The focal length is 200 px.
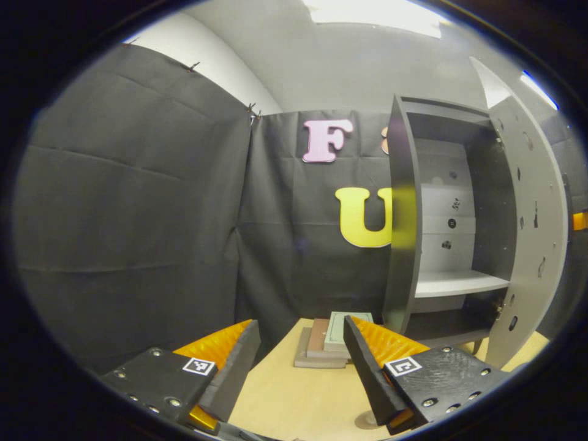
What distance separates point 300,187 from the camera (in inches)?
39.83

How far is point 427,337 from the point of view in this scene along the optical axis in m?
0.421

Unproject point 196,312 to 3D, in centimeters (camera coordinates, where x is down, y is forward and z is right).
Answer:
(46.1, 70.4, -43.9)

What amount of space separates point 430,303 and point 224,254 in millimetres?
980

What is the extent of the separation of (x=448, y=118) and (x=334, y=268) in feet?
2.875

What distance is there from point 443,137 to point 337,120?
65.2cm

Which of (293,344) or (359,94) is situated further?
(359,94)

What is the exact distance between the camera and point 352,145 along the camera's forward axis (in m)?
0.995

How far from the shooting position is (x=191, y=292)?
2.314 feet

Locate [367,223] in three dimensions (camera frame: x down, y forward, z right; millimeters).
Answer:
(15, 898, 353)

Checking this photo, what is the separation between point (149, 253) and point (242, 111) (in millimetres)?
1108

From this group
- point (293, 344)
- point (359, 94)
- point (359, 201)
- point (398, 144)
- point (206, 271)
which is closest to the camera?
point (398, 144)

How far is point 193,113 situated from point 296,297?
3.916 feet

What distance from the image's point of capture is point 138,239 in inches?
20.90

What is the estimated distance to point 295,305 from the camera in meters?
0.948

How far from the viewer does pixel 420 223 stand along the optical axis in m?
0.405

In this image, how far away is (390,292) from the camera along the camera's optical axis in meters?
0.618

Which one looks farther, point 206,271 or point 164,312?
point 206,271

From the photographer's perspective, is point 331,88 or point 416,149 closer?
point 416,149

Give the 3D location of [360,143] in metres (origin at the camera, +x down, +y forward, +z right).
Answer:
(-0.496, 0.986, 0.372)

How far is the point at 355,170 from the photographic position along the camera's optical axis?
38.02 inches

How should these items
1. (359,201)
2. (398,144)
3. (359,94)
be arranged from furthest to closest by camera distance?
(359,94)
(359,201)
(398,144)

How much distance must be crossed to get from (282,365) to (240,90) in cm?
242.5
